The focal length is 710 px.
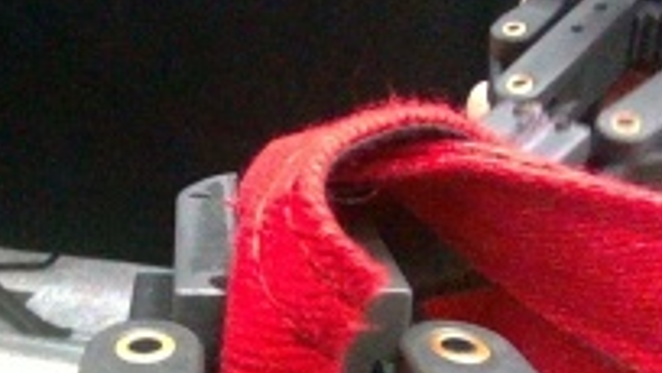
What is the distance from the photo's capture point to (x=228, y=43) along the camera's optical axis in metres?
1.227

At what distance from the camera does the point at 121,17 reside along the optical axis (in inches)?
49.16

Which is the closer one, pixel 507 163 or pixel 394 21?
pixel 507 163

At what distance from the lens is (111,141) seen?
54.40 inches

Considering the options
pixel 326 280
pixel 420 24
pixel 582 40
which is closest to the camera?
pixel 326 280

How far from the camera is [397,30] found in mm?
1159

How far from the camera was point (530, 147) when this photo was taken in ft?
0.479

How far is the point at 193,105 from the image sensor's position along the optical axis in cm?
130.0

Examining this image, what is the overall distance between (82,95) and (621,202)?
1376 mm

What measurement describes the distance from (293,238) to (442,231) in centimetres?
3.1

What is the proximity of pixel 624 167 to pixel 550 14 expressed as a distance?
0.050 m

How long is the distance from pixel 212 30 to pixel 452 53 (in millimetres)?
400

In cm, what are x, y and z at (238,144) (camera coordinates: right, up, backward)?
(-17.7, 7.9, -131.7)

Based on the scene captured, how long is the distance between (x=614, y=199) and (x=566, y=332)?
0.90 inches

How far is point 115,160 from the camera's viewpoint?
4.605 feet

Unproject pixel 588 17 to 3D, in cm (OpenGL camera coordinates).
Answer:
(5.7, 3.9, -17.7)

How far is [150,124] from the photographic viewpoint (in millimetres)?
1342

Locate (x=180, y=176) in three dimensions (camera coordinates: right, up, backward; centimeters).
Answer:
(-30.4, 2.0, -138.5)

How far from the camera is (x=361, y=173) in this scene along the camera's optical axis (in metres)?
0.095

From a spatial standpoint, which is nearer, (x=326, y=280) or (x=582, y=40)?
(x=326, y=280)

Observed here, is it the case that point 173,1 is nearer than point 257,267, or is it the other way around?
point 257,267

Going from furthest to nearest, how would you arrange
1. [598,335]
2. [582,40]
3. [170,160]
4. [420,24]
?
1. [170,160]
2. [420,24]
3. [582,40]
4. [598,335]

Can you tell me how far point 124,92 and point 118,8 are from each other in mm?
163
